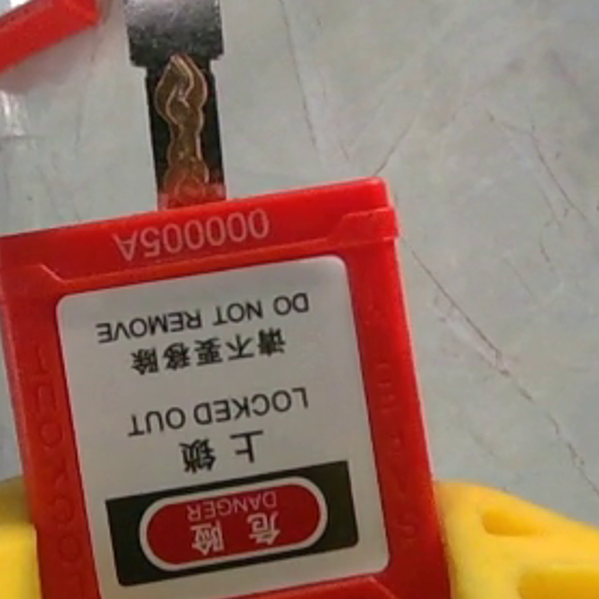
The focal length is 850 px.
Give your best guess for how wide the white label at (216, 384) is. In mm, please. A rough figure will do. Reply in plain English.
Side to side, the width of the white label at (216, 384) is about 26 millimetres.
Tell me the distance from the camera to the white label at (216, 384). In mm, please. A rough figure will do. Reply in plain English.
Along the camera's viewing axis, the white label at (216, 384) is 76 millimetres out.
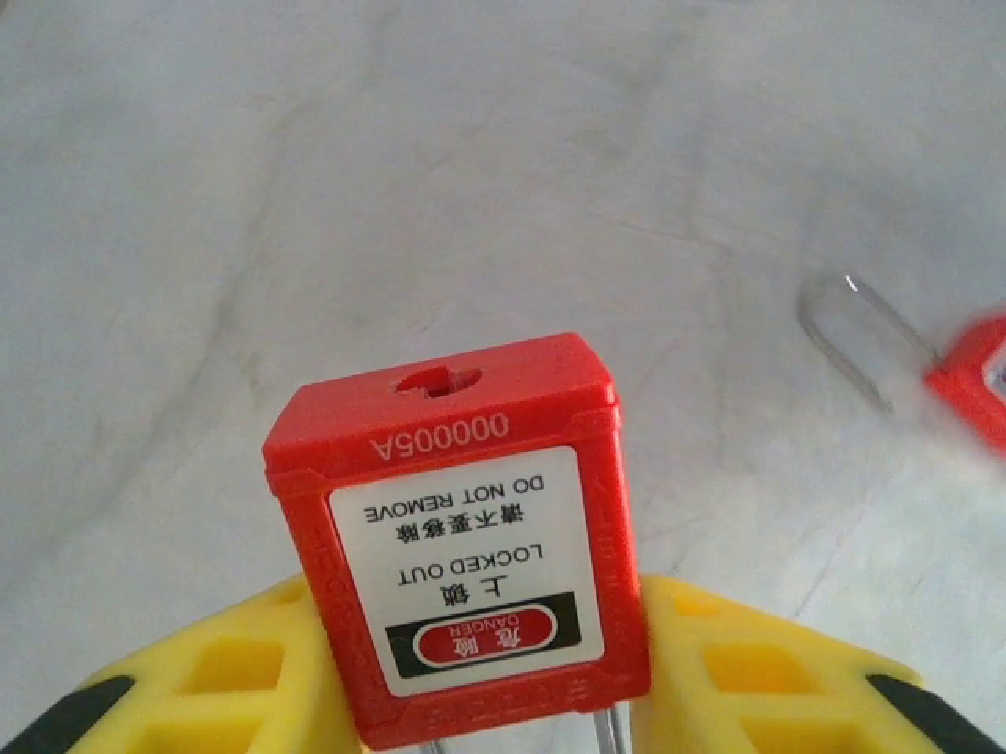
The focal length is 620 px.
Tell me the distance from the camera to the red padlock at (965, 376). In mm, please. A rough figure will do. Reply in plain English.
Along the camera's viewing axis, the red padlock at (965, 376) is 232 millimetres out.
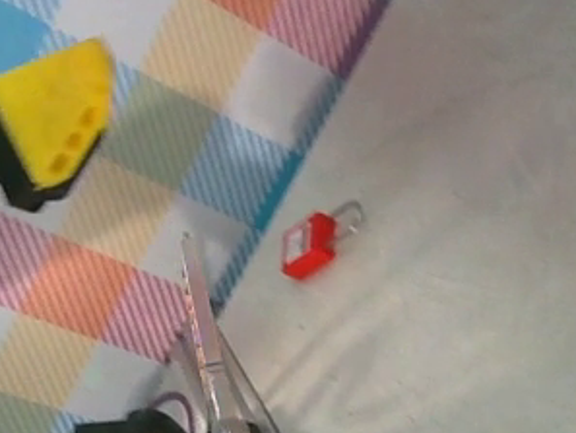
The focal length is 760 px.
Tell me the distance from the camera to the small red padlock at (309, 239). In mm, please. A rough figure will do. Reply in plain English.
Along the camera's viewing axis, the small red padlock at (309, 239) is 593 millimetres out.
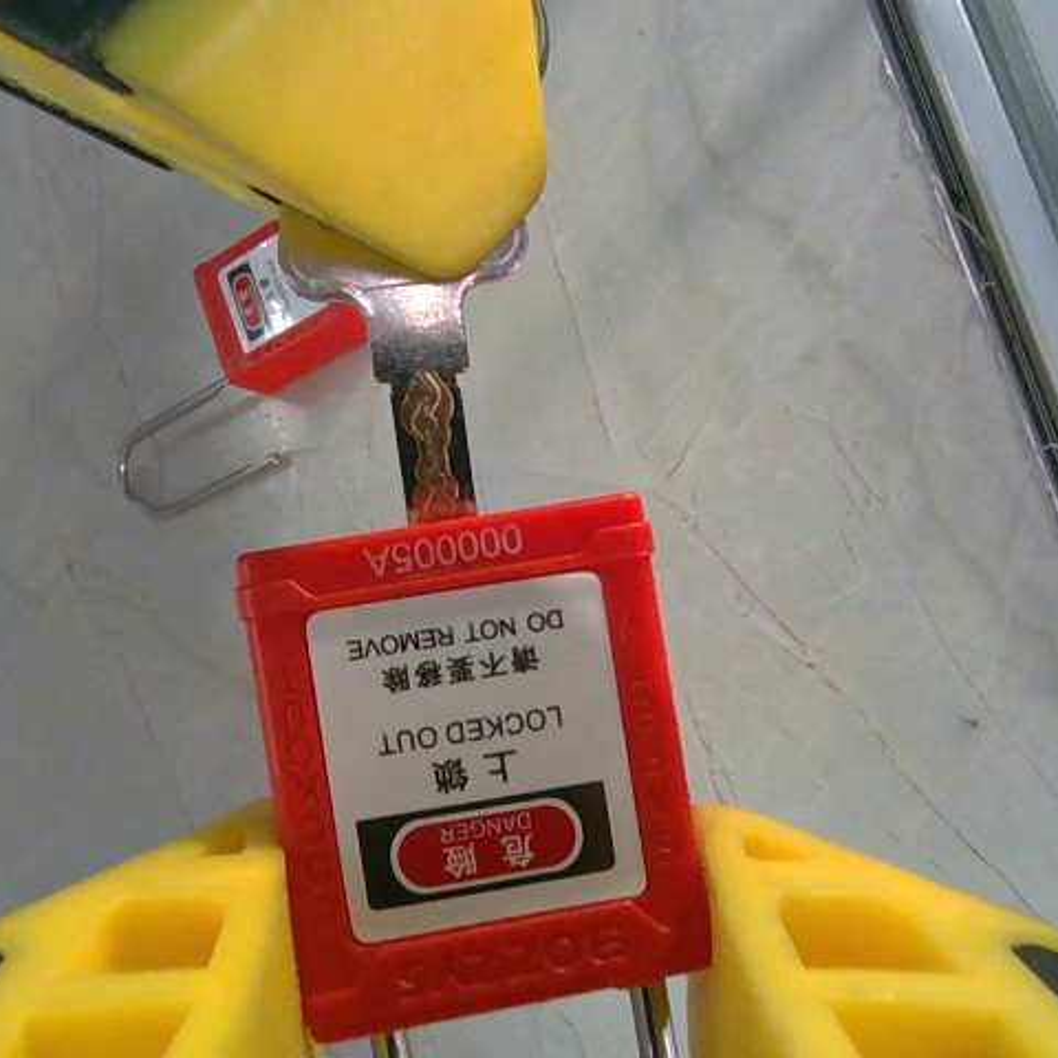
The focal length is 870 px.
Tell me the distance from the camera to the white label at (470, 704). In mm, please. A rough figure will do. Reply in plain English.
Along the camera's viewing axis, the white label at (470, 704) is 76 millimetres out.
